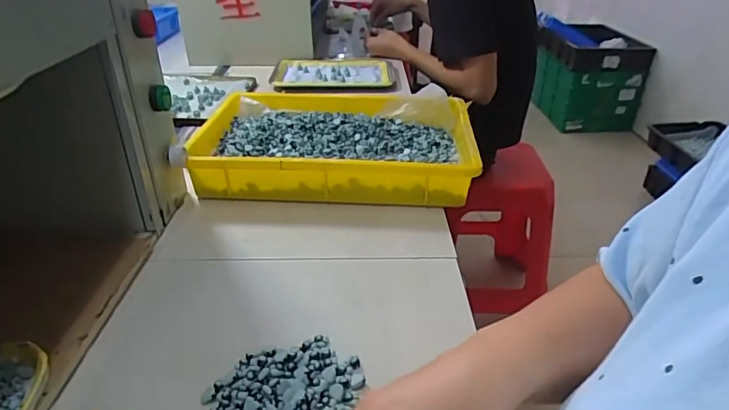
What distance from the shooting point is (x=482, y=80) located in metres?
1.042

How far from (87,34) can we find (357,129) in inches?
16.00

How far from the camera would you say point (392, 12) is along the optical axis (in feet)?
5.235

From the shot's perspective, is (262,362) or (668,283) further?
(262,362)

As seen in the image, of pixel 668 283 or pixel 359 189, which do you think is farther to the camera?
pixel 359 189

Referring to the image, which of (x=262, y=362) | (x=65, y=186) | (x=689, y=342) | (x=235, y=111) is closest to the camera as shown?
(x=689, y=342)

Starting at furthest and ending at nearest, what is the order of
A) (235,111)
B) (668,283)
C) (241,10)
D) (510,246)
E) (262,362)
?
(510,246) → (241,10) → (235,111) → (262,362) → (668,283)

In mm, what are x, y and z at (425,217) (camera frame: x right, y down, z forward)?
(75, 15, 606)

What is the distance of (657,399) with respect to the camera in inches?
8.53

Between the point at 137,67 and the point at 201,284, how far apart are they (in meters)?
0.237

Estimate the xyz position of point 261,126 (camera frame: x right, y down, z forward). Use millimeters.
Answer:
(-156, -120, 747)

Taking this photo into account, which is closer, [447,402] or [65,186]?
[447,402]

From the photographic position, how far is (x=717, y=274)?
218 mm

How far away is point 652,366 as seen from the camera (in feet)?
0.747

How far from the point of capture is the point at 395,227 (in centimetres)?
57.6

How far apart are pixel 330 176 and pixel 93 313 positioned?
28.8cm

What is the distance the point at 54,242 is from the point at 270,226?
23.7cm

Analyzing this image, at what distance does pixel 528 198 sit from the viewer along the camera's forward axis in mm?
1295

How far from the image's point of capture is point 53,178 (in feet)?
1.688

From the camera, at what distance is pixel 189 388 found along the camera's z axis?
1.275 feet

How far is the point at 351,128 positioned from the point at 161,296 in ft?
1.274

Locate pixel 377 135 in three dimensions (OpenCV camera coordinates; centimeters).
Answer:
(1.9, -10.7, 75.5)

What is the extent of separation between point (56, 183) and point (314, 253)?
281 mm
